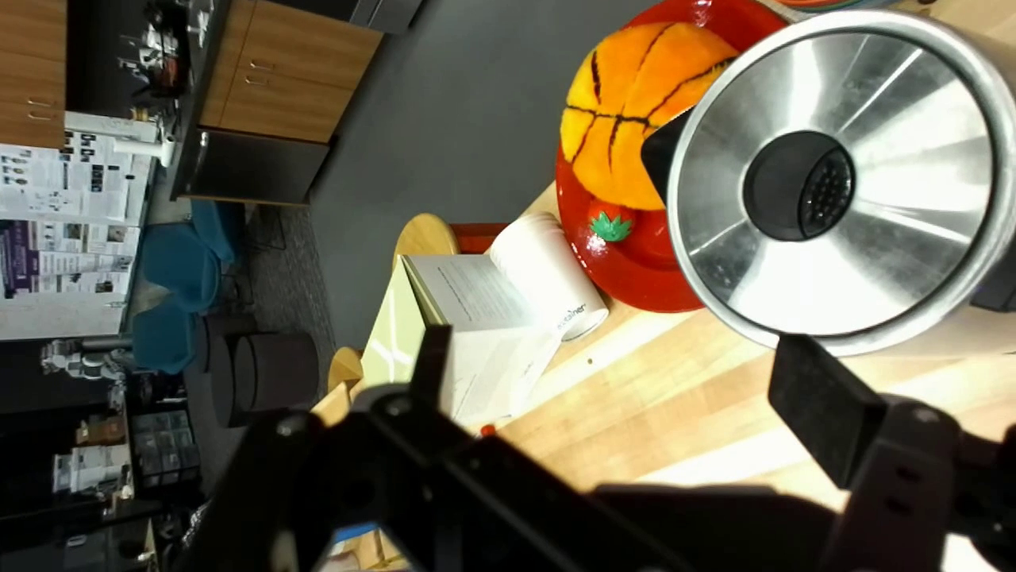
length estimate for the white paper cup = 129 mm
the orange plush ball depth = 408 mm
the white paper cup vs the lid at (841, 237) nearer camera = The lid
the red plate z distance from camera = 528 mm
